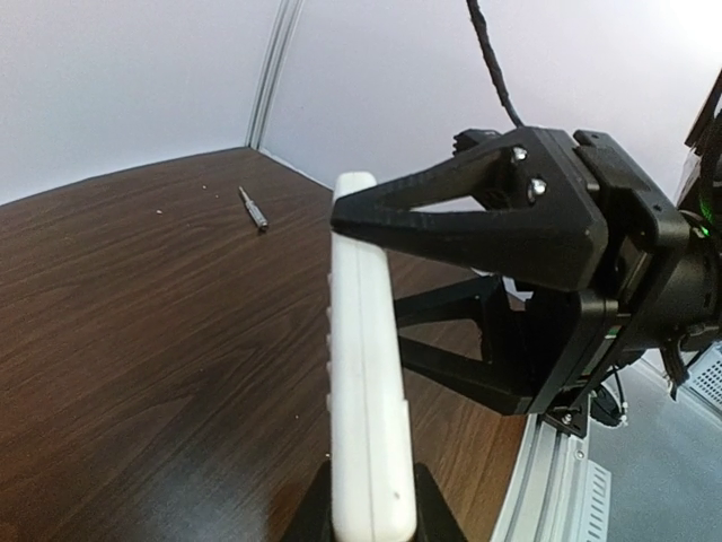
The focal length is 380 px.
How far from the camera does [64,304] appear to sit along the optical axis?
29.3 centimetres

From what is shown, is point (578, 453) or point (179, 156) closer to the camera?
point (578, 453)

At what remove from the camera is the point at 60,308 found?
0.939 feet

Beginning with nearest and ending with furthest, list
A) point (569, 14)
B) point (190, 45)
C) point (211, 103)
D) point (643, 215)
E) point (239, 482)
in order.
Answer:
point (643, 215) → point (239, 482) → point (569, 14) → point (190, 45) → point (211, 103)

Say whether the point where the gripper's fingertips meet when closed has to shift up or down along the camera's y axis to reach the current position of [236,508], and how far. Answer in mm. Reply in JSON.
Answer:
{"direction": "down", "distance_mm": 104}

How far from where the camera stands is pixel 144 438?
9.23 inches

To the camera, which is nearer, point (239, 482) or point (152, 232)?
point (239, 482)

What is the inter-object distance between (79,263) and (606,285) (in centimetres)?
46.7

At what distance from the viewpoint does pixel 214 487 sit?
8.96 inches

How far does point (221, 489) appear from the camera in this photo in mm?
228

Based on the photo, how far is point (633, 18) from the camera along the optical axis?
39.2 cm

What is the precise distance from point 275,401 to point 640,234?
29.4cm

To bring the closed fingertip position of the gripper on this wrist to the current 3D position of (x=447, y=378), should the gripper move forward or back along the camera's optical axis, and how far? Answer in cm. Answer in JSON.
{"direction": "forward", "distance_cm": 5.0}

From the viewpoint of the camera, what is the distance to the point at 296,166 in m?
0.80

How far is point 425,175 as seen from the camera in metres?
0.12

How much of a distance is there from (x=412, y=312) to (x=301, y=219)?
44.5 centimetres

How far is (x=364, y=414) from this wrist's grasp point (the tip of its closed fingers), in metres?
0.03

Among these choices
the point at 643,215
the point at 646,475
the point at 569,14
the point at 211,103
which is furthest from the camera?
the point at 211,103

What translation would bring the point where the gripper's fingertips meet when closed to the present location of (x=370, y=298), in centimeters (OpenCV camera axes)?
(-0.1, -4.9, 0.4)

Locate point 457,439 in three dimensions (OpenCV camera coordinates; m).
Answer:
(0.083, 0.150, 0.334)

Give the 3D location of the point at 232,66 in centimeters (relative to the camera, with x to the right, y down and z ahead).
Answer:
(-27.5, -43.3, 64.3)

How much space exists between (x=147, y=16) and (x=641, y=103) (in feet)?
2.59

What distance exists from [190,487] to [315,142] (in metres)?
0.69

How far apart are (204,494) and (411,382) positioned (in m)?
0.23

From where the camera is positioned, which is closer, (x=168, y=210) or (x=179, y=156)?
(x=168, y=210)

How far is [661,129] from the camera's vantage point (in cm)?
43.9

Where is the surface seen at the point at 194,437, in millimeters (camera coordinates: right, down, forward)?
(-134, 119, 253)
